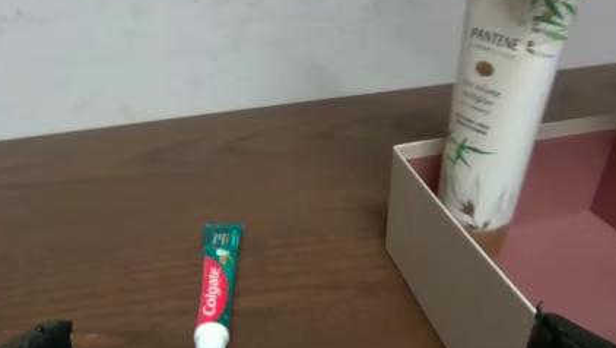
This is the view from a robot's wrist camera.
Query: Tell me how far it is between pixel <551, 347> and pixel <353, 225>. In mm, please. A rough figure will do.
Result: Close to 319 millimetres.
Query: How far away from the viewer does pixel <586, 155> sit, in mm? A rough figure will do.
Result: Roughly 378 millimetres.
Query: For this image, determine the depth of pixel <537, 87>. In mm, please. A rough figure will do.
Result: The depth is 259 millimetres.
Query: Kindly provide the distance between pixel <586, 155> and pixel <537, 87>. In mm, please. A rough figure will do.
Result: They're about 156 millimetres apart.
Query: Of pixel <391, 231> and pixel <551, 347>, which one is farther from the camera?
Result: I think pixel <391, 231>.
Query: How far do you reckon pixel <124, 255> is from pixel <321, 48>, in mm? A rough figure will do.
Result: I'd say 361 millimetres.
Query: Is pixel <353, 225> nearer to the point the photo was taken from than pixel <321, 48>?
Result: yes
